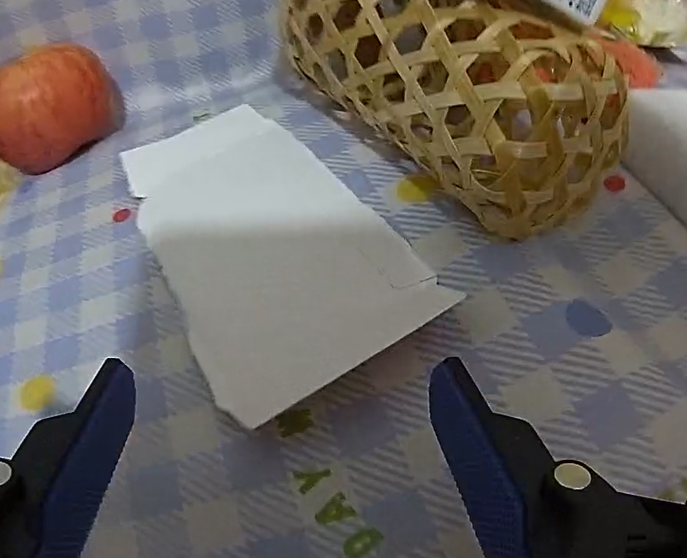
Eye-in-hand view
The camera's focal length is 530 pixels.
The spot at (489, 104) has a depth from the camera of 132 millimeters.
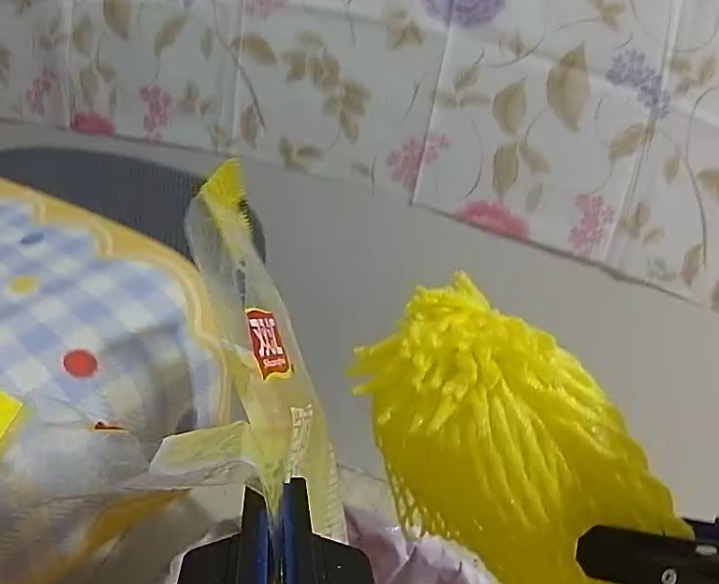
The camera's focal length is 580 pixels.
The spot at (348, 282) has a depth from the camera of 668 millimeters.
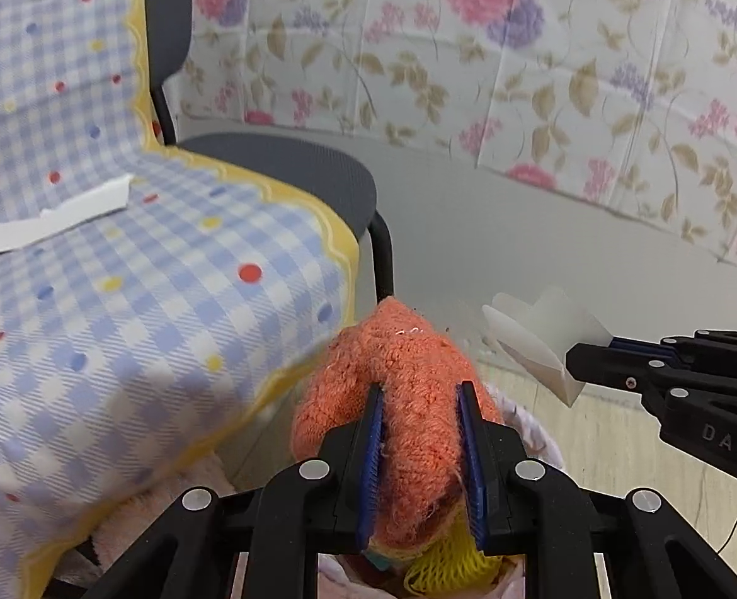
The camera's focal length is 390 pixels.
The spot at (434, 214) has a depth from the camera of 635 millimeters.
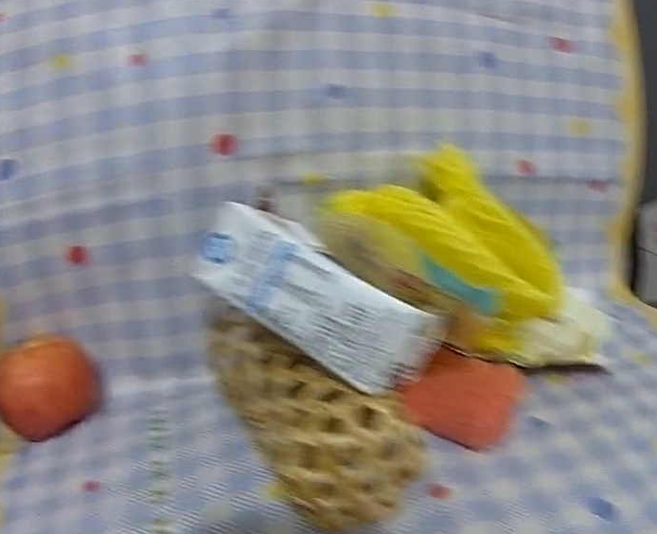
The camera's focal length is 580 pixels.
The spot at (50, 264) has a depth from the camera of 389 millimeters.
